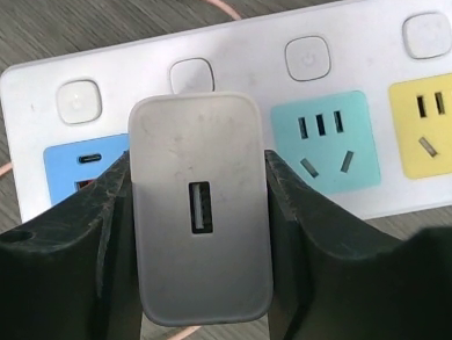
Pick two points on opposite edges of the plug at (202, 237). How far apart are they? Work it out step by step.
True span ≈ 5.3 cm
Endpoints: (192, 94), (209, 323)
Span in the image = √((209 − 192)² + (323 − 94)²) = 230 px
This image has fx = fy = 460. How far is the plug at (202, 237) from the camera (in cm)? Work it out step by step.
Depth = focal length × true span / span in the image = 460 × 5.3 / 230 = 10.6 cm
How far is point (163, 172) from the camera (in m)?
0.11
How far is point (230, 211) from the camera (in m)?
0.11
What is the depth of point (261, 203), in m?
0.11
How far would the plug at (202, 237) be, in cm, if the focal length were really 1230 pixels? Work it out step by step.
Depth = focal length × true span / span in the image = 1230 × 5.3 / 230 = 28.3 cm
